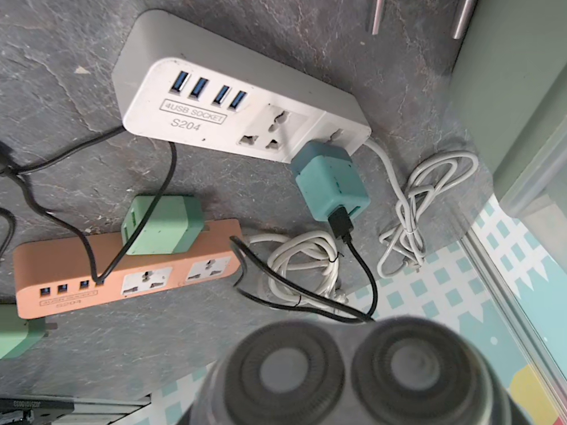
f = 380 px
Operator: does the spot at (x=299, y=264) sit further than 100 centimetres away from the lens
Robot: no
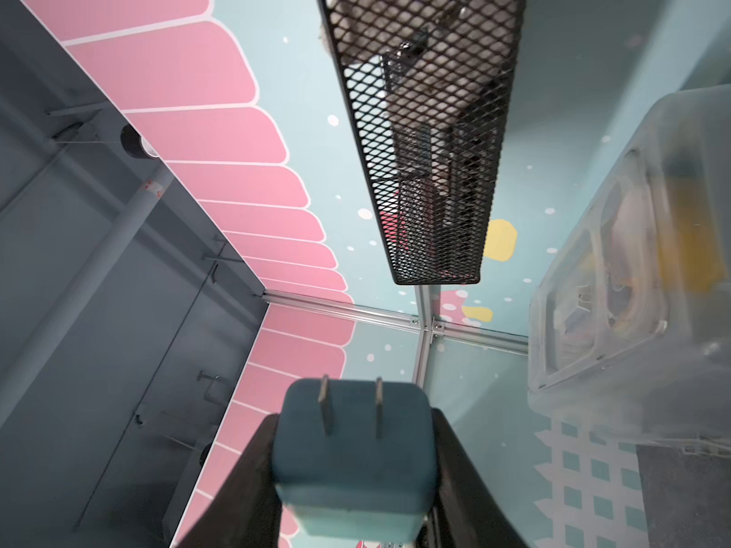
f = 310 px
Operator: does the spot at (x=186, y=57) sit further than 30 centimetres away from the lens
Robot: yes
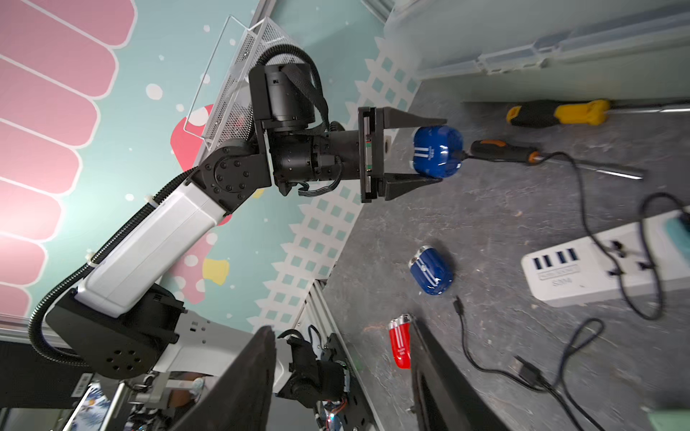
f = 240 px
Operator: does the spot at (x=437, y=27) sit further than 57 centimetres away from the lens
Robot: no
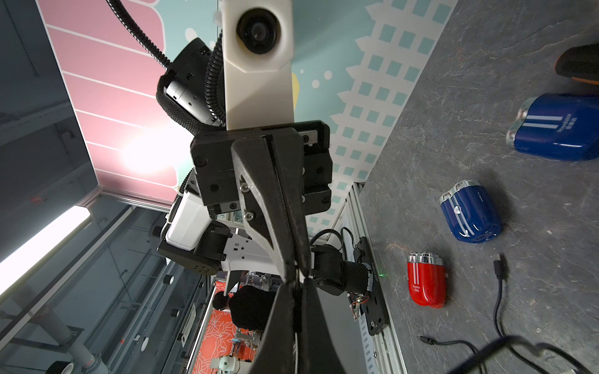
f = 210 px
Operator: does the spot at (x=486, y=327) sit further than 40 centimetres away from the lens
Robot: no
